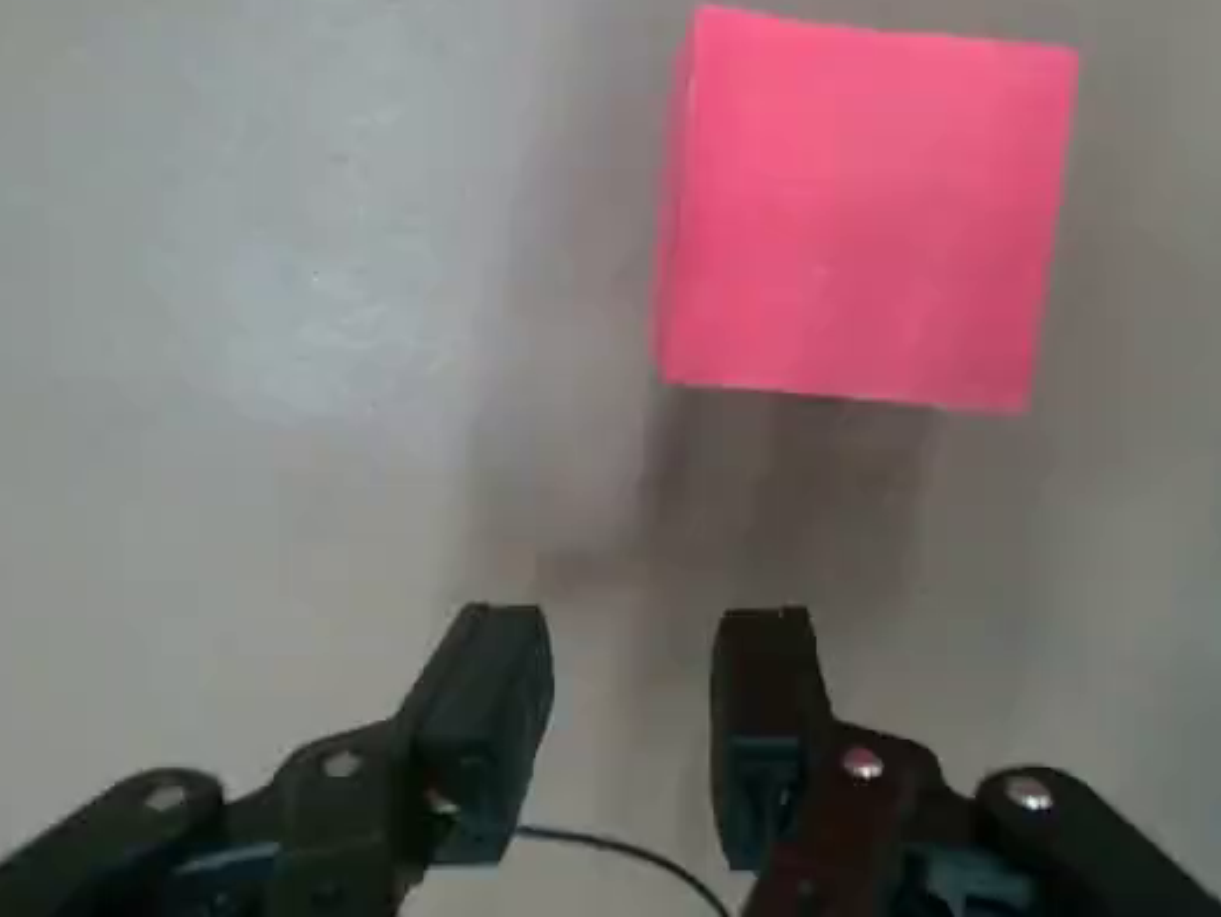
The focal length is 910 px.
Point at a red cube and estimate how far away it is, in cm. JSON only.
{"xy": [868, 178], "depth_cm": 14.1}
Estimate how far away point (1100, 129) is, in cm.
20.5
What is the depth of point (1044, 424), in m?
0.215
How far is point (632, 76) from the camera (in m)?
0.193
